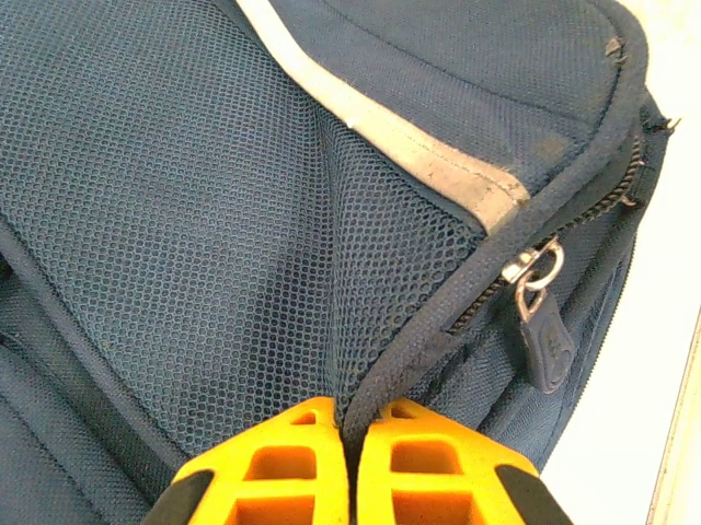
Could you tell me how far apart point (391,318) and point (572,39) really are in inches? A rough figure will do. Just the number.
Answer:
3
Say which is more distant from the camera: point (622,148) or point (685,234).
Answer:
point (685,234)
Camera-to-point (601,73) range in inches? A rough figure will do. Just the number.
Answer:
3
